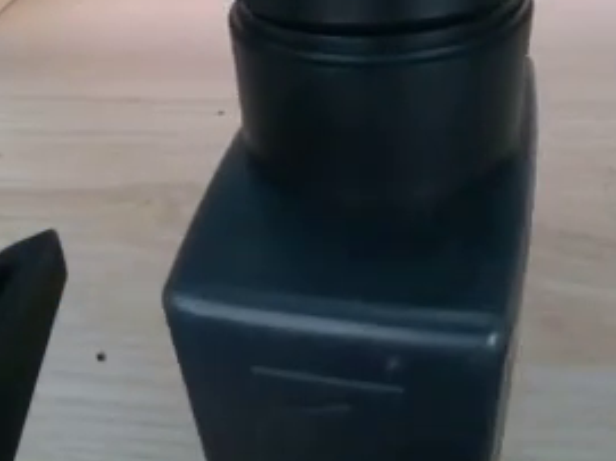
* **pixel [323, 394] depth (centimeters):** 7.3
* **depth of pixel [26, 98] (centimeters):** 30.8
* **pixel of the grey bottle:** [360, 348]
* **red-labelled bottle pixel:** not in this picture
